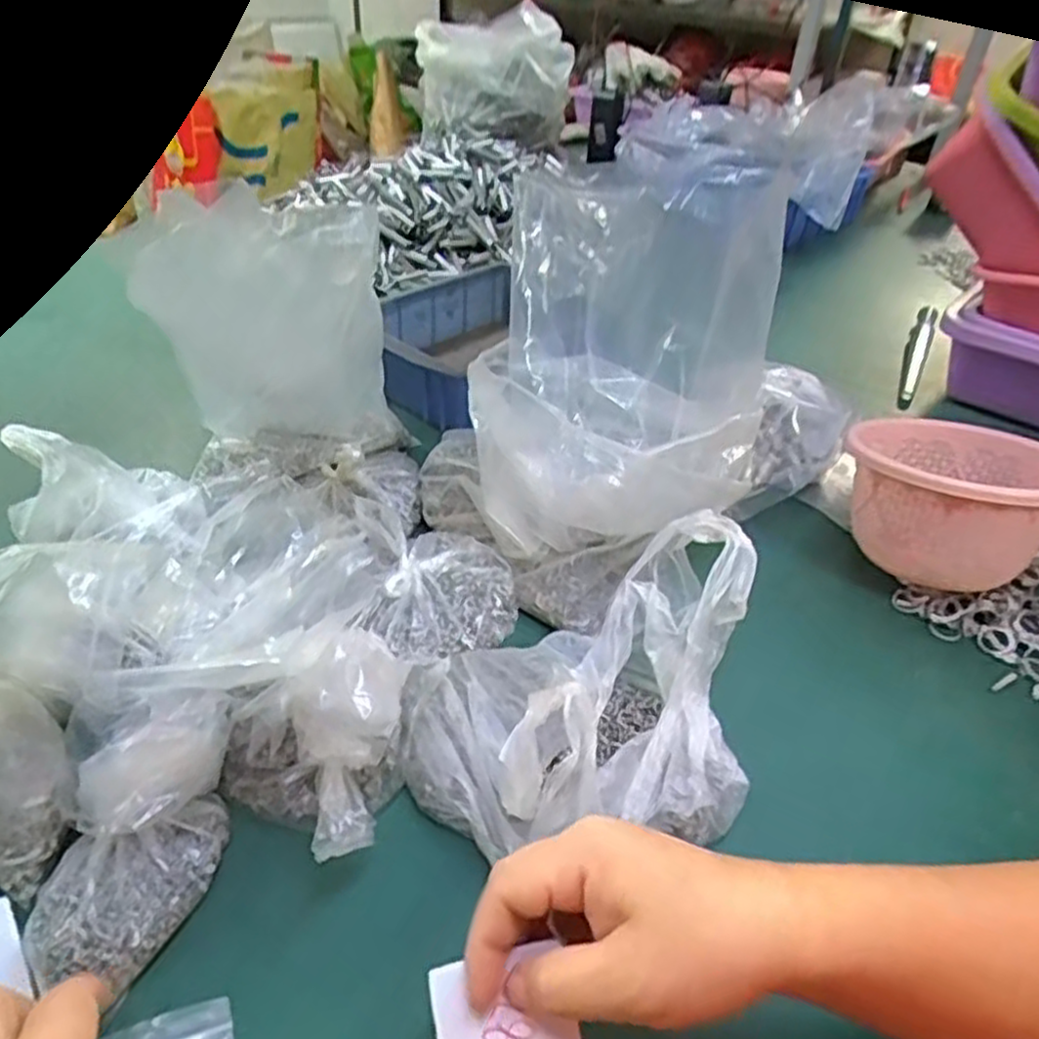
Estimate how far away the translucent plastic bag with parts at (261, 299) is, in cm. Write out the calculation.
Opposite edges: (131, 303), (380, 303)
True span ≈ 16.5 cm
Span in the image = 380 - 131 = 249 px
Focal length ≈ 760 px
Distance = focal length * true span / span in the image = 760 * 16.5 / 249 = 50.4 cm
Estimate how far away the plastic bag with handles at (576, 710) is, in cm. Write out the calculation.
Opposite edges: (396, 769), (744, 772)
True span ≈ 18.8 cm
Span in the image = sqrt((744 - 396)^2 + (772 - 769)^2) = 348 px
Distance = focal length * true span / span in the image = 760 * 18.8 / 348 = 41.1 cm
